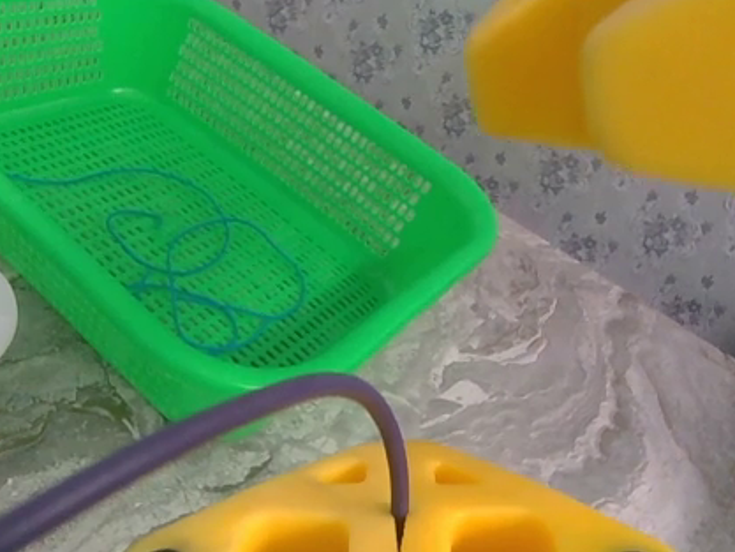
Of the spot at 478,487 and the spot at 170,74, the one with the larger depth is the spot at 170,74.
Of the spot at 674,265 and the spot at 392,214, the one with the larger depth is the spot at 674,265.
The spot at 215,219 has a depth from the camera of 49.3 cm.
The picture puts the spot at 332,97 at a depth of 49.9 cm.
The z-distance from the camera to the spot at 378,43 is 70.7 cm.
